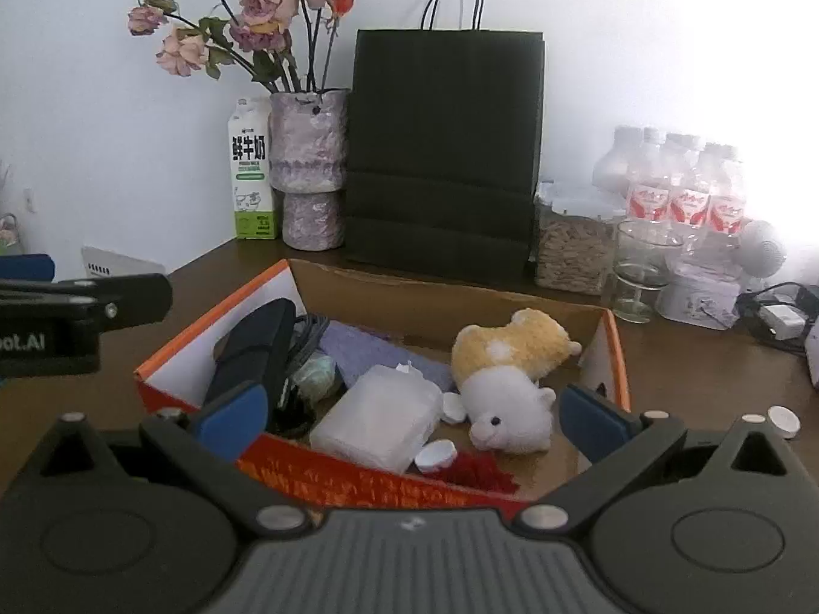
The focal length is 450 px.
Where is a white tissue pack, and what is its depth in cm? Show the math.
Location: (381, 413)
Edges: (344, 394), (421, 449)
Apparent size = √((421 - 344)² + (449 - 394)²) = 95 px
True size ≈ 6.8 cm
Distance = focal length · true size / apparent size = 450 · 6.8 / 95 = 32.2 cm
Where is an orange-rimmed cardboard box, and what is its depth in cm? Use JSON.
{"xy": [202, 330], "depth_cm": 34.1}
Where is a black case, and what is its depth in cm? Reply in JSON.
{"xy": [257, 344], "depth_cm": 32.6}
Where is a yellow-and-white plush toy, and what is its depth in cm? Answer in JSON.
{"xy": [504, 369], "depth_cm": 33.7}
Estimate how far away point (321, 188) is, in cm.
63.6
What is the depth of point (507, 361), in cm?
34.3
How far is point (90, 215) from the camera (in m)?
1.035
